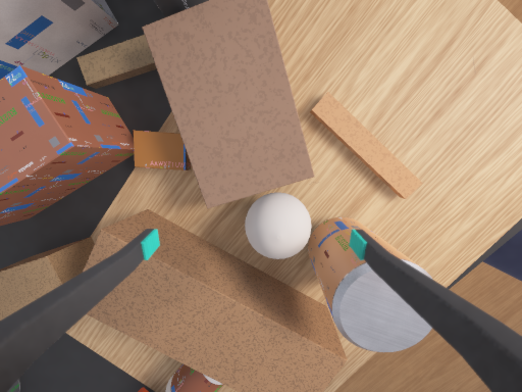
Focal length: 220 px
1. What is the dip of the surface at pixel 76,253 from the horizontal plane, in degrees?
90
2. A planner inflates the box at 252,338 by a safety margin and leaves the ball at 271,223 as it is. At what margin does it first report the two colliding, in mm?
36
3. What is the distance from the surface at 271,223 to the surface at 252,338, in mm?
109
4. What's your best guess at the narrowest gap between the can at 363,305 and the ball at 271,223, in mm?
12
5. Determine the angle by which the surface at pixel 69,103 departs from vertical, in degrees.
0
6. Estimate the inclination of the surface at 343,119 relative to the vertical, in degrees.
90
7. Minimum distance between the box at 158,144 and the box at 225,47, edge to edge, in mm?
4
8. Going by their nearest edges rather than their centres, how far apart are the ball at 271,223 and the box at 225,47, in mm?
5
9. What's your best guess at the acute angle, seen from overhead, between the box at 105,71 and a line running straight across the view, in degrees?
15
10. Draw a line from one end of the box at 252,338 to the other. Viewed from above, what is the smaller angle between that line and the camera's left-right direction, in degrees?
29
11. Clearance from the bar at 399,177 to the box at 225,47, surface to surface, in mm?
20
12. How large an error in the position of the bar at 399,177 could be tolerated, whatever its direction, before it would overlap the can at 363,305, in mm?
50
